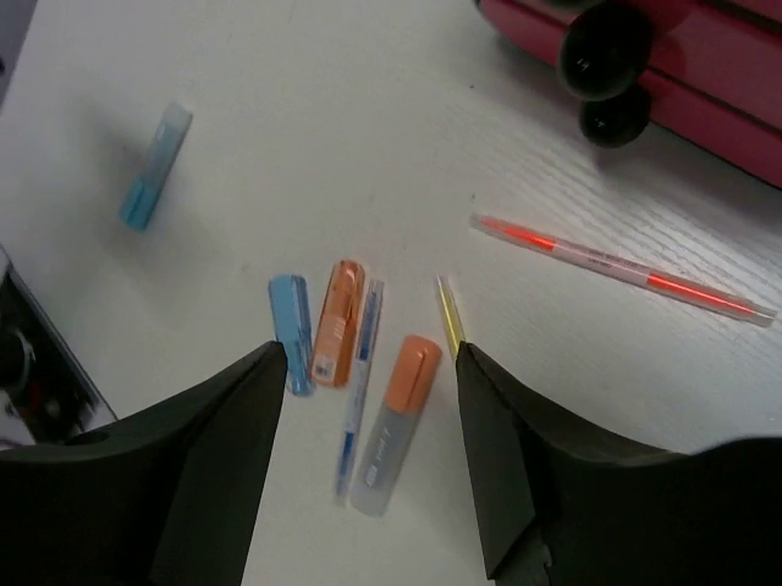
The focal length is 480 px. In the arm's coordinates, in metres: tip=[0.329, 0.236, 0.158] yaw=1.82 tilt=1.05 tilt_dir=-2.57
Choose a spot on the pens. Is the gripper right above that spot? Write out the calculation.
Pens: at (358, 391)
Where the gripper would land: (498, 347)
Offset right in the image: about -0.094 m
Offset up in the image: about -0.031 m
Image right, in the arm's axes = (cos(yaw), sin(yaw)) = (cos(1.82), sin(1.82)) = (-0.247, 0.969)
Image up, in the arm's axes = (-sin(yaw), cos(yaw)) = (-0.969, -0.247)
Move = offset right * image right + offset up * image up = -0.094 * (-0.247, 0.969) + (-0.031) * (-0.969, -0.247) = (0.053, -0.083) m
New position = tip + move = (0.329, 0.236) + (0.053, -0.083) = (0.382, 0.153) m
Length of the move = sqrt(0.053^2 + (-0.083)^2) = 0.098 m
Lined up (within 0.02 m)? 0.098 >= 0.02, so no
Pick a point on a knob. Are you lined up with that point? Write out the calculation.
Knob: at (600, 49)
Where the gripper would land: (498, 347)
Offset right in the image: about 0.066 m
Offset up in the image: about 0.102 m
Image right, in the arm's axes = (cos(yaw), sin(yaw)) = (cos(1.82), sin(1.82)) = (-0.247, 0.969)
Image up, in the arm's axes = (-sin(yaw), cos(yaw)) = (-0.969, -0.247)
Move = offset right * image right + offset up * image up = 0.066 * (-0.247, 0.969) + 0.102 * (-0.969, -0.247) = (-0.115, 0.039) m
New position = tip + move = (0.329, 0.236) + (-0.115, 0.039) = (0.214, 0.275) m
Length of the move = sqrt((-0.115)^2 + 0.039^2) = 0.121 m
Lined up (within 0.02 m)? 0.121 >= 0.02, so no
